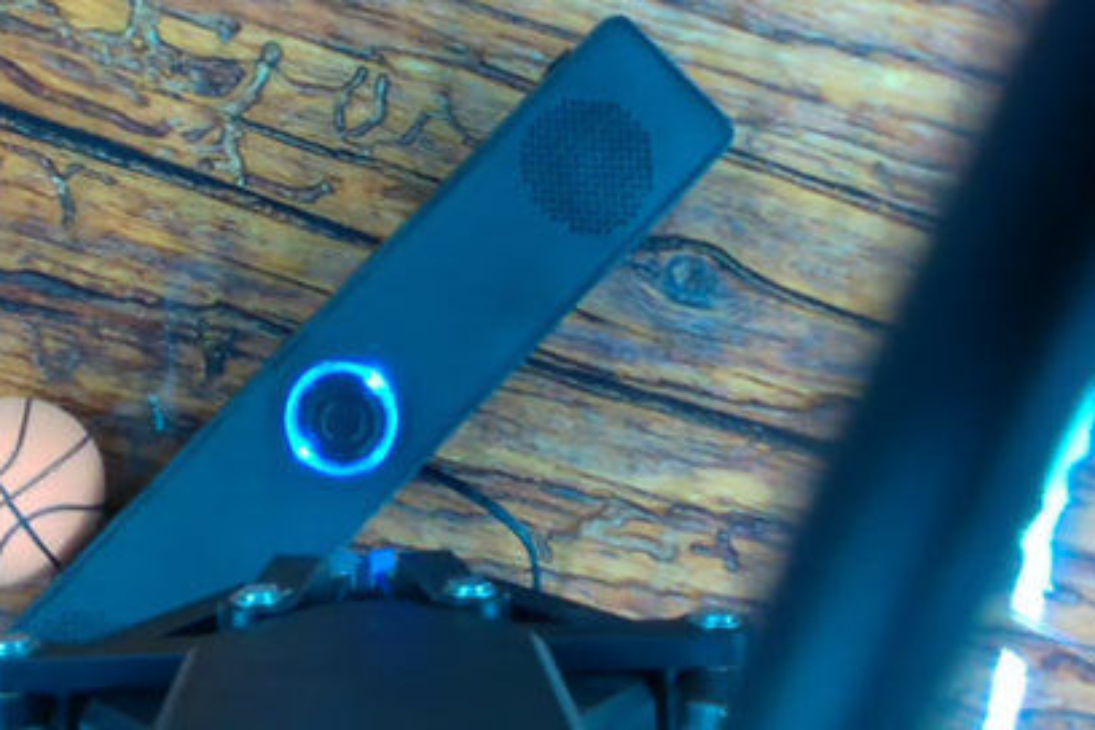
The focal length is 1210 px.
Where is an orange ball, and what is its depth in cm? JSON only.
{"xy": [9, 489], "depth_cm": 37.6}
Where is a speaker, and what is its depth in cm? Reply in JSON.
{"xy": [548, 224], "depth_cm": 39.3}
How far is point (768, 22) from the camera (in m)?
0.46
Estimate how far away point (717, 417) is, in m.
0.46
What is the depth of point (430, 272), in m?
0.39
